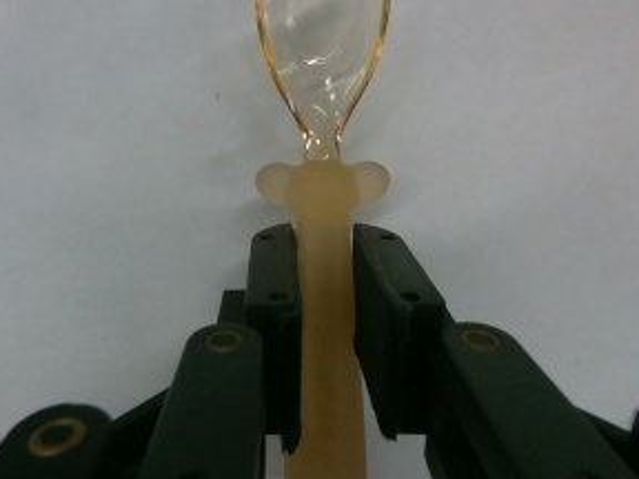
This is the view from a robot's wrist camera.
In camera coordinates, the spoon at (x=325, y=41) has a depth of 0.09m.
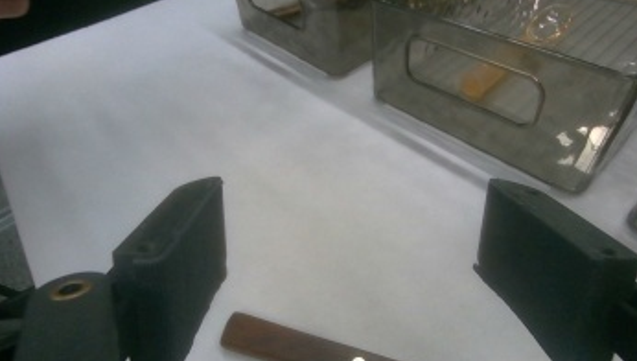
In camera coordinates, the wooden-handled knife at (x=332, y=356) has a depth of 0.17m.
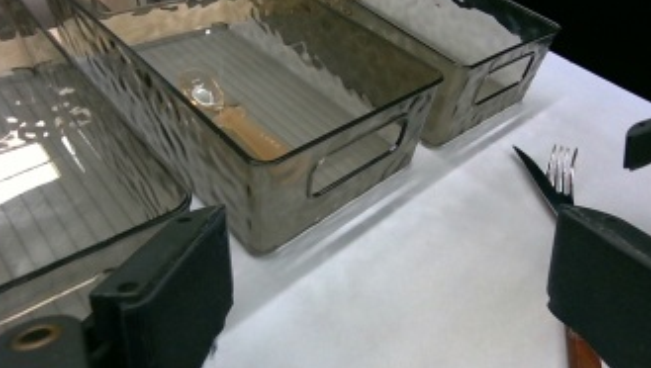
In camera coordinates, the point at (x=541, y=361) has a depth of 0.22m.
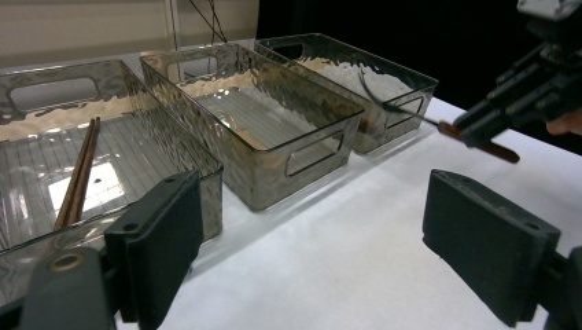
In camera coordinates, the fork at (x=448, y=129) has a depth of 0.30m.
